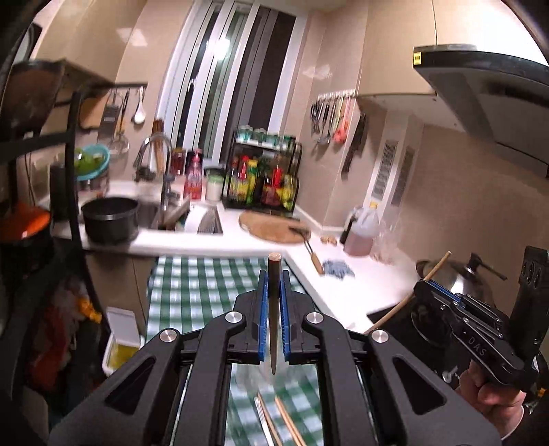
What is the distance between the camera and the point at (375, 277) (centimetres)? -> 75.7
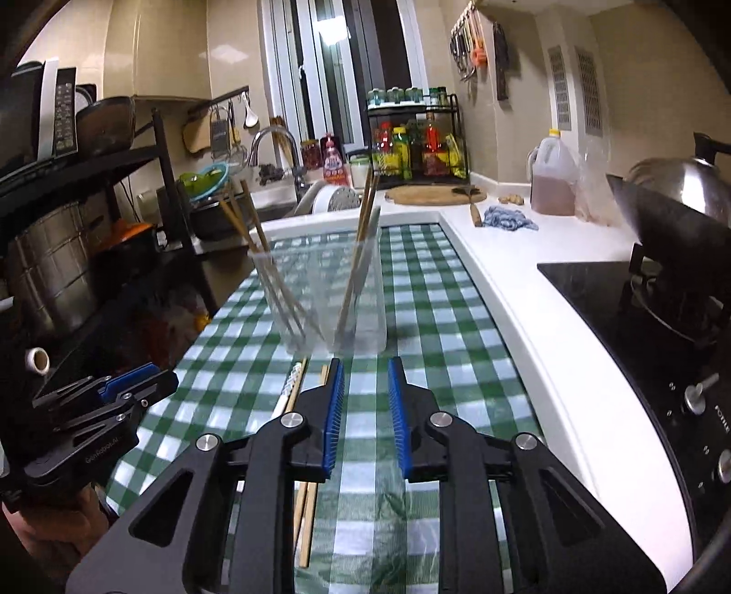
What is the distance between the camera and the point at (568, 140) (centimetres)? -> 57.8
